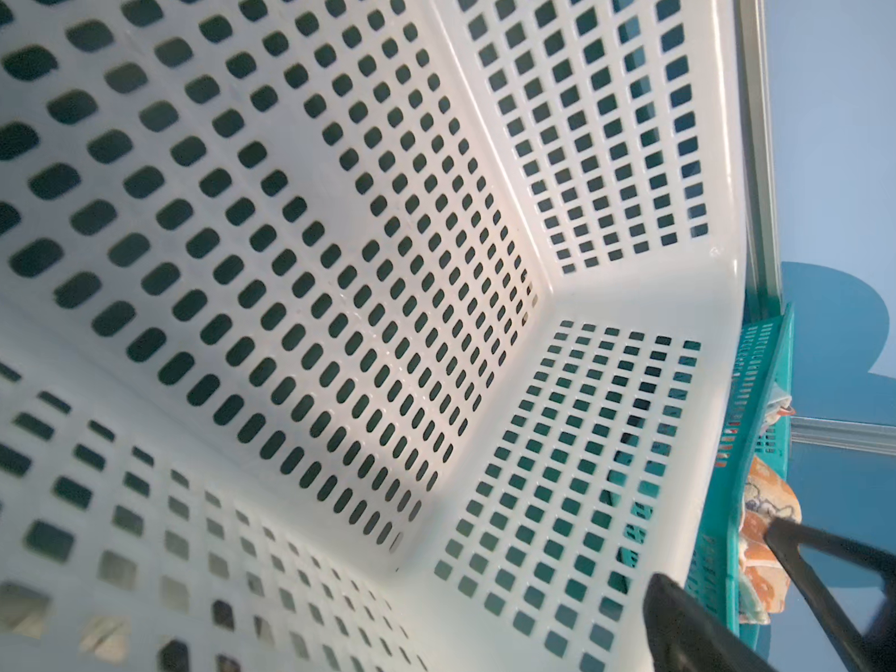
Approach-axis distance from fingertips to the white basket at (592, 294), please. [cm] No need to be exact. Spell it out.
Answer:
Nineteen centimetres.
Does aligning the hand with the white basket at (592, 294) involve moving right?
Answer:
Yes.
